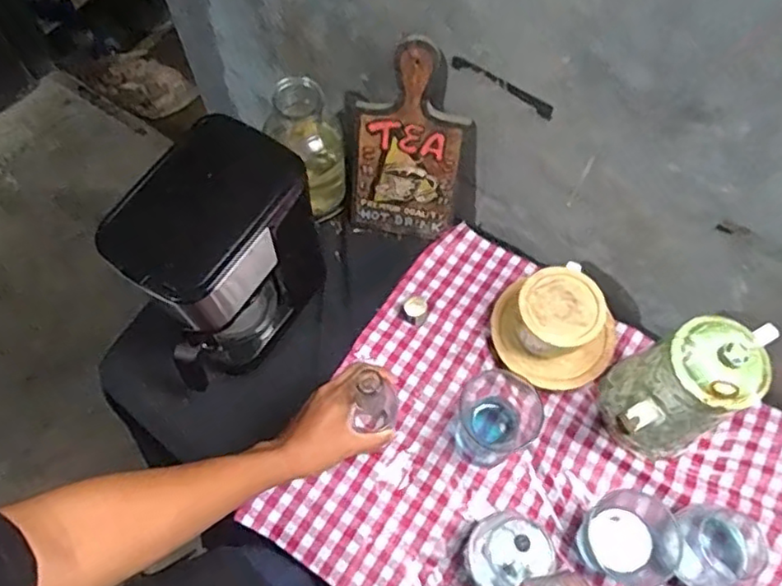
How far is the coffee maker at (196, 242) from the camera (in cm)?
72.6
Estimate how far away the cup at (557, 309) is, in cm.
77.9
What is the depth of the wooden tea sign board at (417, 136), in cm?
79.5
